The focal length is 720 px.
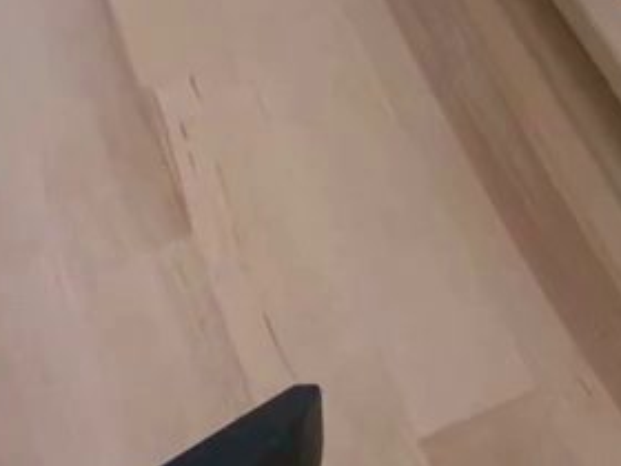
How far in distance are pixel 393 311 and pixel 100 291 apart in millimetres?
106

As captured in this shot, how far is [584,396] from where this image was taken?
240mm

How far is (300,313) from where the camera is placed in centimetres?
26.4

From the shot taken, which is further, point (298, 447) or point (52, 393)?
point (52, 393)

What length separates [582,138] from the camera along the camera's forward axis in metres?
0.290

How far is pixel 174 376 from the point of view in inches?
10.11

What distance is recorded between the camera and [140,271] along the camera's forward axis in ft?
0.910

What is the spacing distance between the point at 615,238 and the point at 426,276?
0.077 meters

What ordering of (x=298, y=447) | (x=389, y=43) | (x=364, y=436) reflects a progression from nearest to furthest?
(x=298, y=447)
(x=364, y=436)
(x=389, y=43)

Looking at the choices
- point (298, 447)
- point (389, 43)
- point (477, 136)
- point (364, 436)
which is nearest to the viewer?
point (298, 447)

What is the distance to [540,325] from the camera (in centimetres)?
25.3

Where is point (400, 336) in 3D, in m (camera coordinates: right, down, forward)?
(0.033, 0.037, 0.256)

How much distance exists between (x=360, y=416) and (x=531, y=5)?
204mm

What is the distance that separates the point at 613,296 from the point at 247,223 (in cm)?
14.2

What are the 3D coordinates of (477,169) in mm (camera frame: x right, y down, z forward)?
(68, -26, 287)

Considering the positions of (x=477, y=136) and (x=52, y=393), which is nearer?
(x=52, y=393)

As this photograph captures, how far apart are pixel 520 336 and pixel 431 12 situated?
0.157 metres

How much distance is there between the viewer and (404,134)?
0.298 meters

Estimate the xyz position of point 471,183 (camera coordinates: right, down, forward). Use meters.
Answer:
(0.065, -0.020, 0.284)

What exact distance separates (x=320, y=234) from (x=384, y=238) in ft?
0.080

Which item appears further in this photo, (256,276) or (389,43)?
(389,43)

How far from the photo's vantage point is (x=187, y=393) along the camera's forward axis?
0.831 feet

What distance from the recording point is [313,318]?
0.263 m
